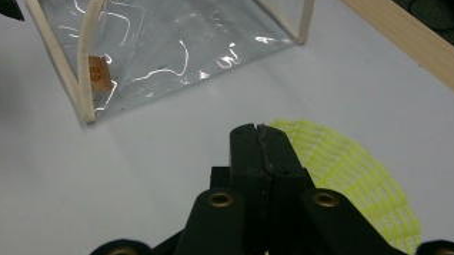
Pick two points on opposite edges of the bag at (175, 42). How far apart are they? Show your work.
True size ≈ 27.8 cm
Edges: (44, 42), (303, 42)
Apparent size = 303 - 44 = 259 px
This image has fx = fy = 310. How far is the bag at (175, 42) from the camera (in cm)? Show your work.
Distance from the camera = focal length × true size / apparent size = 310 × 27.8 / 259 = 33.3 cm
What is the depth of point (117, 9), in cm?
35.2
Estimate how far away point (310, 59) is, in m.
0.34
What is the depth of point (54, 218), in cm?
23.4
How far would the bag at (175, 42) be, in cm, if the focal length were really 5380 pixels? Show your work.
Distance from the camera = focal length × true size / apparent size = 5380 × 27.8 / 259 = 577.5 cm
